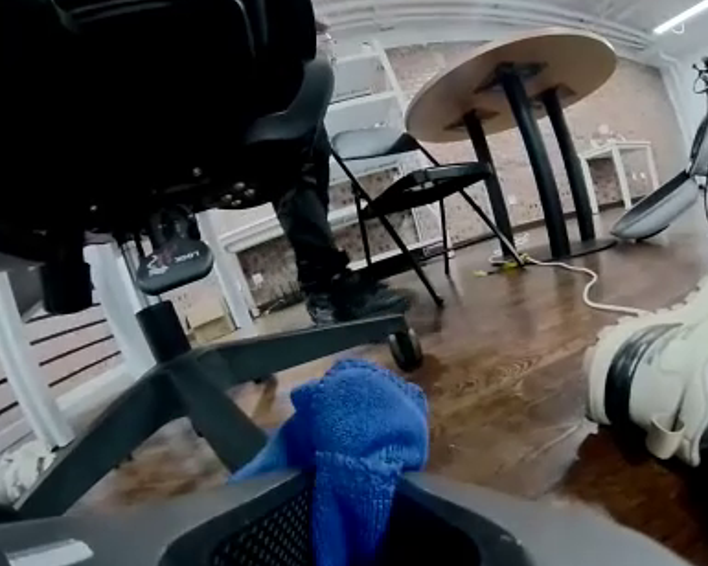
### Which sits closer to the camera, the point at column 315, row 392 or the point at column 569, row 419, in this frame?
The point at column 315, row 392.

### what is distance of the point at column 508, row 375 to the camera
33.0 cm.

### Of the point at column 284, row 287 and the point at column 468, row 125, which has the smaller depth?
The point at column 468, row 125.

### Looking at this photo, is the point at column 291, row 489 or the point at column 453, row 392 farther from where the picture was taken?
The point at column 453, row 392.

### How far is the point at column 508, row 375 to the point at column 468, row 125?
140.3 cm.

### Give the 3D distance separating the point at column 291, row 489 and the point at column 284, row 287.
278.2 cm.

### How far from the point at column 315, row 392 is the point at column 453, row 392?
30.0 cm.

